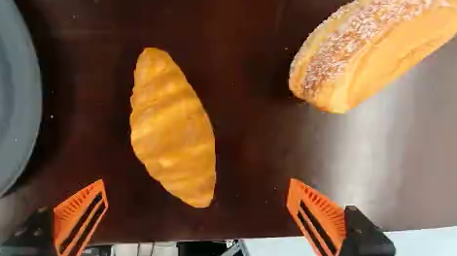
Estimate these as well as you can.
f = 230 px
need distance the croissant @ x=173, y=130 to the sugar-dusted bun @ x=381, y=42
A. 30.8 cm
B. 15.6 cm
B.
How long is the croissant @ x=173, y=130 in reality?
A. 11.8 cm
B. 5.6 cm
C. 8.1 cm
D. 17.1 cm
A.
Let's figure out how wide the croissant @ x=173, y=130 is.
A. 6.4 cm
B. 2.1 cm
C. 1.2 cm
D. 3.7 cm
A.
